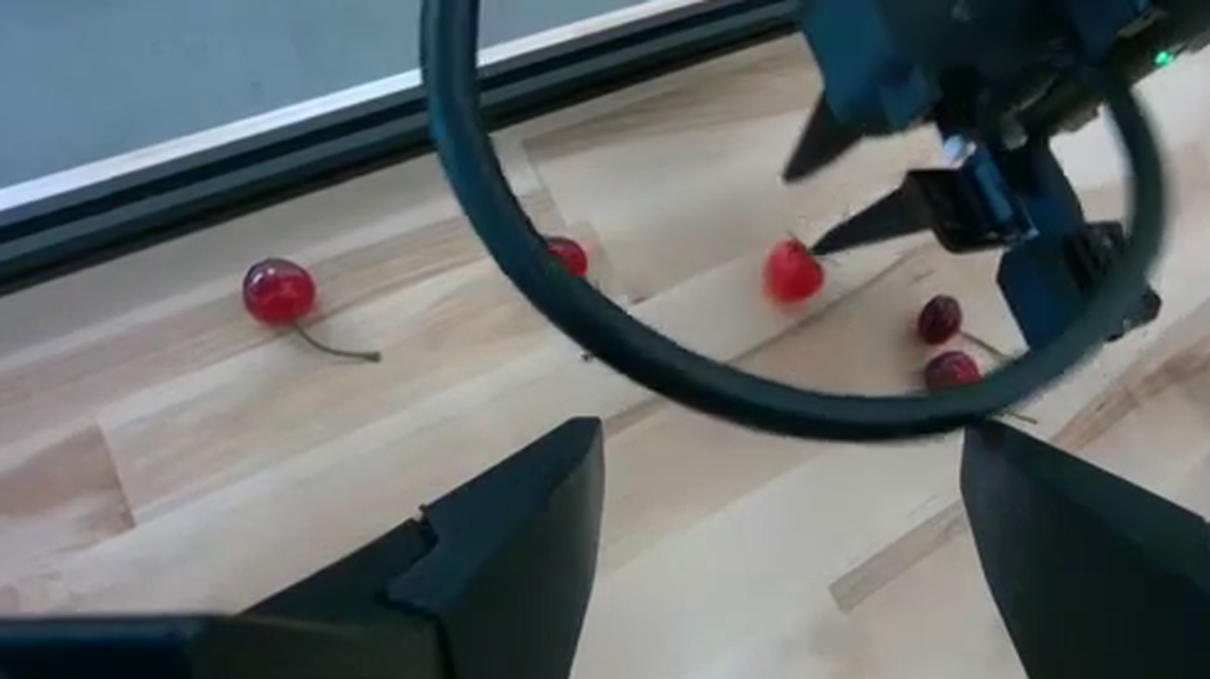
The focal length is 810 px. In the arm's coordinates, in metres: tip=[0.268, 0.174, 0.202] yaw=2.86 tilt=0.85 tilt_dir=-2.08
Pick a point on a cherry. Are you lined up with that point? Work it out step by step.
Cherry: at (792, 268)
Where the gripper would land if lowered straight down: (601, 619)
Gap right in the picture ≈ 0.068 m
Gap up in the picture ≈ 0.137 m
Picture right, in the arm's axes = (cos(yaw), sin(yaw)) = (cos(2.86), sin(2.86)) = (-0.961, 0.278)
Picture up, in the arm's axes = (-sin(yaw), cos(yaw)) = (-0.278, -0.961)
Move = gap right * picture right + gap up * picture up = 0.068 * (-0.961, 0.278) + 0.137 * (-0.278, -0.961) = (-0.103, -0.113) m
New position = tip + move = (0.268, 0.174) + (-0.103, -0.113) = (0.165, 0.061) m
Length of the move = sqrt((-0.103)^2 + (-0.113)^2) = 0.153 m
Lined up (within 0.02 m)? 0.153 >= 0.02, so no
